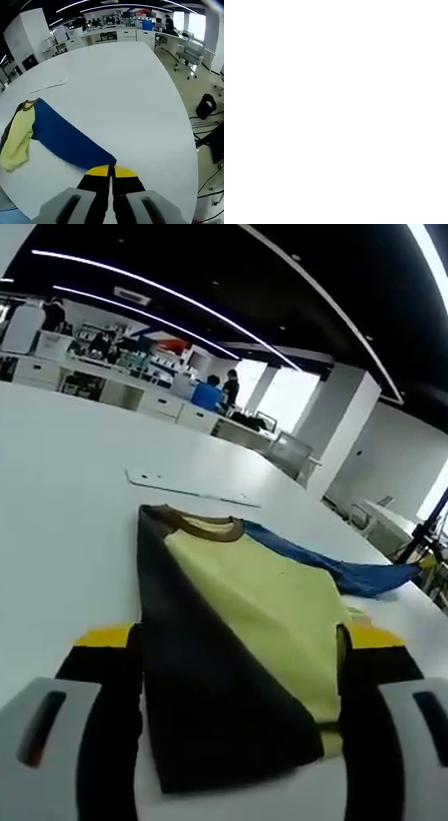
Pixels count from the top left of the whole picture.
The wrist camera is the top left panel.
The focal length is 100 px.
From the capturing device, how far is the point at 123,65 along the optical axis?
0.425 meters

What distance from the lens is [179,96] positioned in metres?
0.278

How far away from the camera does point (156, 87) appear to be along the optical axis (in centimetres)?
31.3

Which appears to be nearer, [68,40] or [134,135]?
[134,135]

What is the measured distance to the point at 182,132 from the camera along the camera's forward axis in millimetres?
207

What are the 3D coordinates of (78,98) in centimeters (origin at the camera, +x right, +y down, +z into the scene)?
(-11.7, -4.9, 32.6)

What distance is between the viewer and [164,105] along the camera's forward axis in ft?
0.866

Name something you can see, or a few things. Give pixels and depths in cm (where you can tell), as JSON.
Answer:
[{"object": "template strip", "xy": [48, 86], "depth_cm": 42.4}, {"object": "table", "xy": [132, 103], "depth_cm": 28.2}, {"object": "garment", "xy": [18, 135]}, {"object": "dark bin", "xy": [207, 105]}]

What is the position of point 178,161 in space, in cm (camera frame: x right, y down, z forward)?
(15.5, 10.9, 16.8)

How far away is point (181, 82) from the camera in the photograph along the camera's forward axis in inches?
57.38

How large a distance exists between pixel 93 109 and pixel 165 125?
0.203m

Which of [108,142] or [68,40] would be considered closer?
[108,142]

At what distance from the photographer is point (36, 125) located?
0.272 metres

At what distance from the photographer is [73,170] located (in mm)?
187

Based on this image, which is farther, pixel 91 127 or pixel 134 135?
pixel 91 127

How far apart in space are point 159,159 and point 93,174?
0.163 m

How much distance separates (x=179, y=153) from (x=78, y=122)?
278 millimetres

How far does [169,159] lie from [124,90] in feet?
0.802
